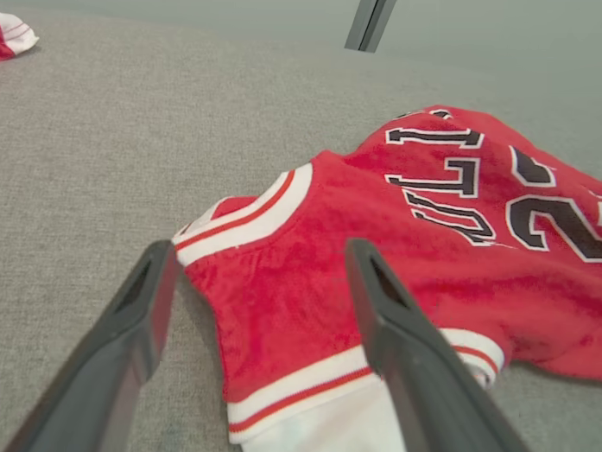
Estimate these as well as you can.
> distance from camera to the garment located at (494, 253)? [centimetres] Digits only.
22.5
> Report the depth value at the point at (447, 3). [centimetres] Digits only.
73.9
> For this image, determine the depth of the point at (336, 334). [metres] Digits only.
0.186
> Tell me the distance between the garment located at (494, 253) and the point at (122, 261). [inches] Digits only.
7.5
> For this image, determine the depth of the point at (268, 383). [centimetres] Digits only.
16.6
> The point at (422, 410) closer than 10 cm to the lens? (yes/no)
yes
